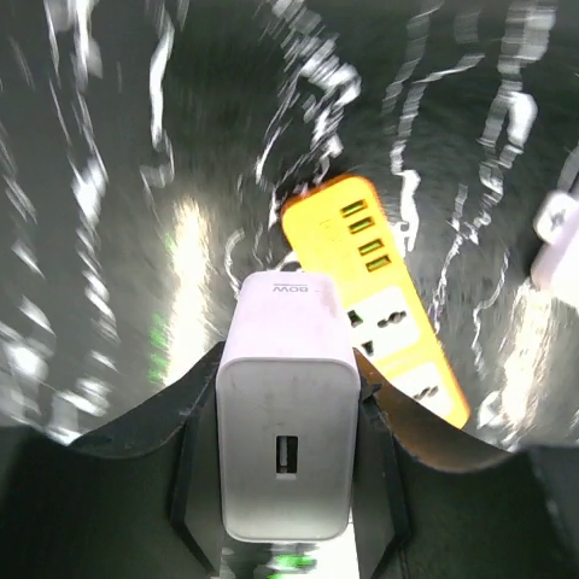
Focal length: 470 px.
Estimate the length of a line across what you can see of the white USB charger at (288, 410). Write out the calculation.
Real size ≈ 7.4 cm
Endpoints: (288, 273), (288, 541)
Size in the image = 541 - 273 = 268 px
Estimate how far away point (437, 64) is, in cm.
24.9
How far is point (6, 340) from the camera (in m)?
0.275
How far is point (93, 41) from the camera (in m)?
0.237
